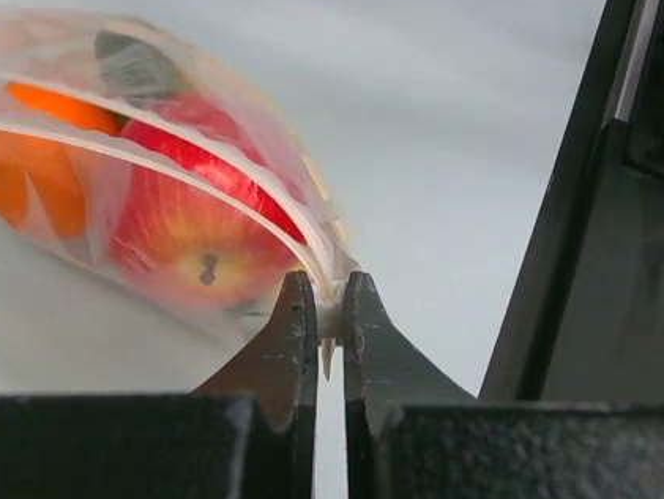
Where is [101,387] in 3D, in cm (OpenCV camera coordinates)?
(-13.0, 7.8, 35.4)

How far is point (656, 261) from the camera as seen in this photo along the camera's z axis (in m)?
0.396

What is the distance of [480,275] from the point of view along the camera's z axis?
0.389 metres

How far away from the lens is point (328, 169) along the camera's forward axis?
15.80 inches

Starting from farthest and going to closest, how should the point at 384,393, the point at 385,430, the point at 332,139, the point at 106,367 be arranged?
1. the point at 332,139
2. the point at 106,367
3. the point at 384,393
4. the point at 385,430

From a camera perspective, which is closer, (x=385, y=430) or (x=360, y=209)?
(x=385, y=430)

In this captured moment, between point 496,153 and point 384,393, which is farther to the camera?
point 496,153

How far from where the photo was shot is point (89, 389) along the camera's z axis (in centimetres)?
35.3

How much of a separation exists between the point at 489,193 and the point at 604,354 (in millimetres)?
122

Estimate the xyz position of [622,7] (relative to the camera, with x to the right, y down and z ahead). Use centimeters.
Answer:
(22.5, -18.8, 46.2)

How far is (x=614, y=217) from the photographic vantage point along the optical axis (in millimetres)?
403

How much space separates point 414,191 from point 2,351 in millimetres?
264

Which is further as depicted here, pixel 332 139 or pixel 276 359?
pixel 332 139

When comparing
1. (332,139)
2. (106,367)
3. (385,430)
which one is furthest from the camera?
(332,139)

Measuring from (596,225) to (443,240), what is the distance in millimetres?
104

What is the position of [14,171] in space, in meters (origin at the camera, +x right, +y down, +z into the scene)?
(-0.123, -0.030, 0.237)

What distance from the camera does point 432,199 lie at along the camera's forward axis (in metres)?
0.401

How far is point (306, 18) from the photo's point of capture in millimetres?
432

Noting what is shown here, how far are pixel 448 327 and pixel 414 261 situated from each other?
0.046 m

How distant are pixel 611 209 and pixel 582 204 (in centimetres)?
1.8

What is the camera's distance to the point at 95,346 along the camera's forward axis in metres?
0.360

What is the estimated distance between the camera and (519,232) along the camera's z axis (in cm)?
39.9

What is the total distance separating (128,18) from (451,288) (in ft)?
0.933
